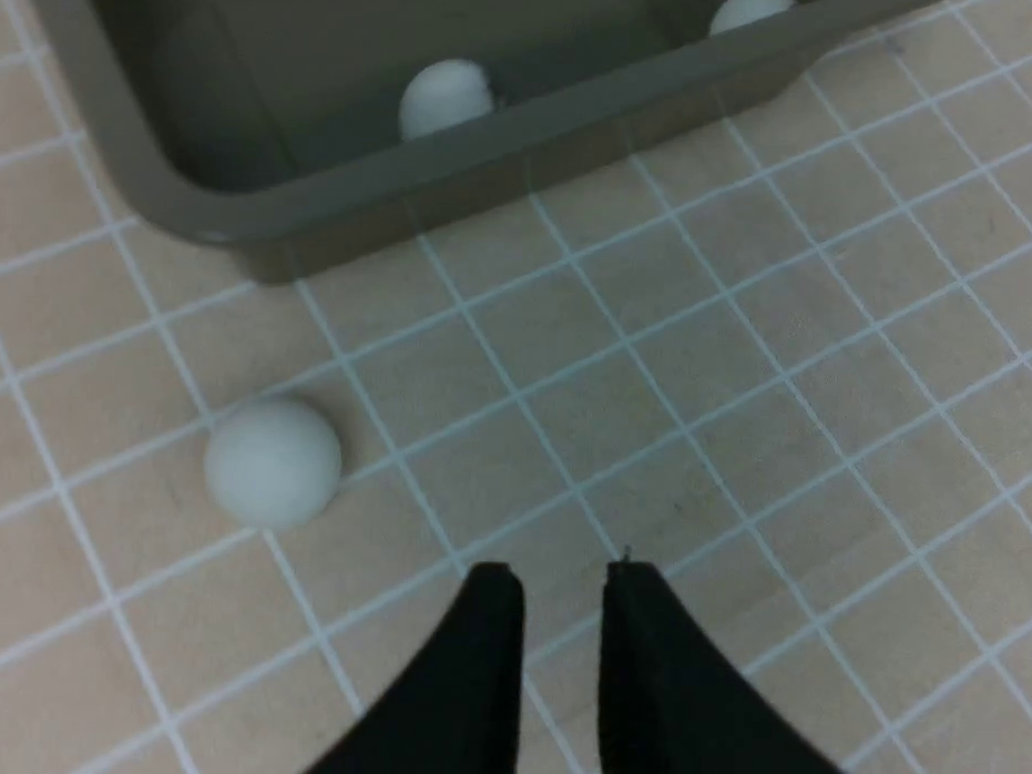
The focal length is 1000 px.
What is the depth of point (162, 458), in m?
0.322
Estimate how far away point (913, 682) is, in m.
0.337
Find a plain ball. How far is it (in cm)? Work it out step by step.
Pixel: (276, 450)
Endpoints: (204, 464), (340, 464)
Apparent span = 340 − 204 = 136 px
Physical span ≈ 3.9 cm
Distance = focal length × physical span ÷ apparent span = 1000 × 3.9 ÷ 136 = 28.7 cm
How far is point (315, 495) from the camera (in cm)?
30.1
